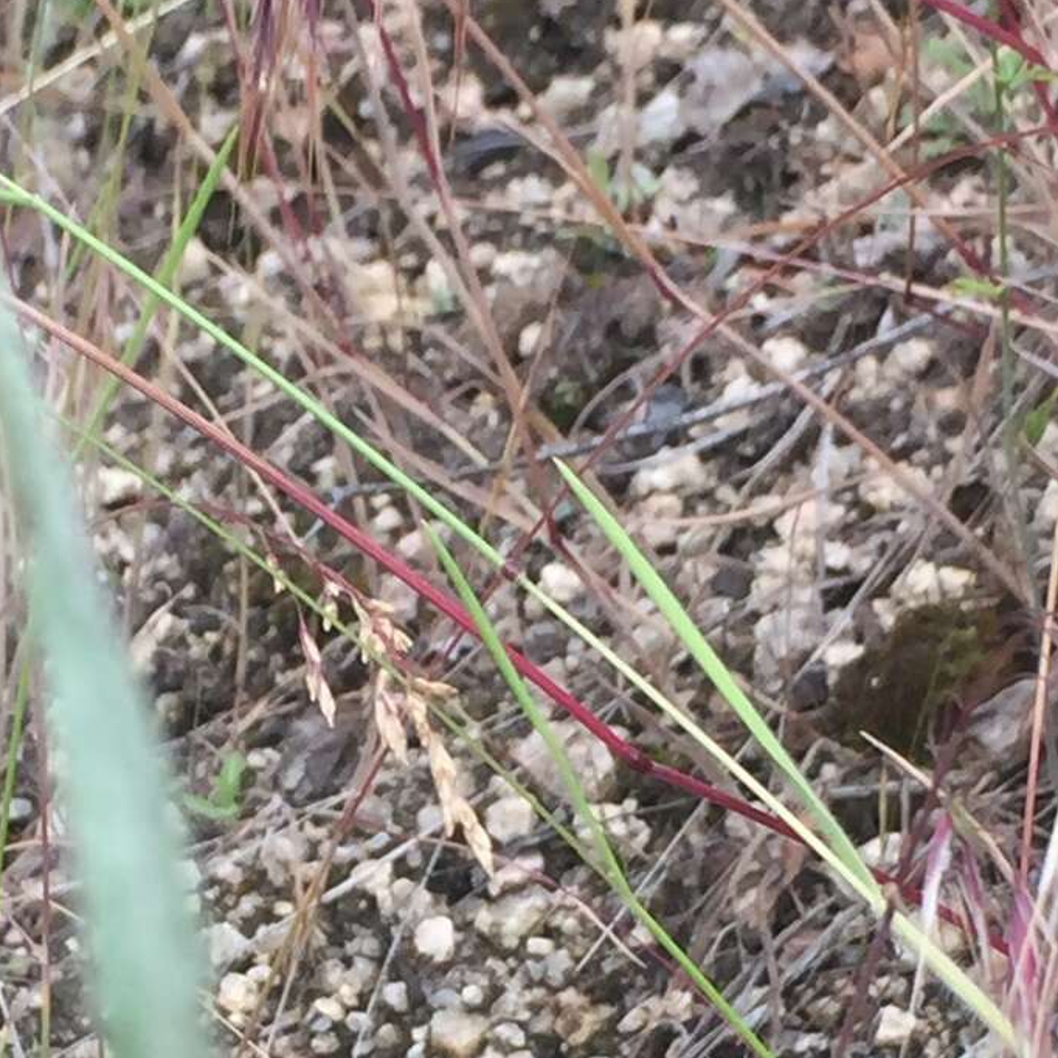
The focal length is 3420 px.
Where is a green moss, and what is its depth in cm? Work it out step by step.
Position in the image: (926, 674)
Endpoints: (836, 737), (1009, 616)
Size in pixels = sqrt((1009 - 836)**2 + (737 - 616)**2) = 211 px
Physical size ~ 4.1 cm
Distance from the camera = focal length * physical size / size in pixels = 3420 * 4.1 / 211 = 66.5 cm
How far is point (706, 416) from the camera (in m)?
0.722
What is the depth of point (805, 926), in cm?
64.7
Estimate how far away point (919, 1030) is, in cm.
62.9
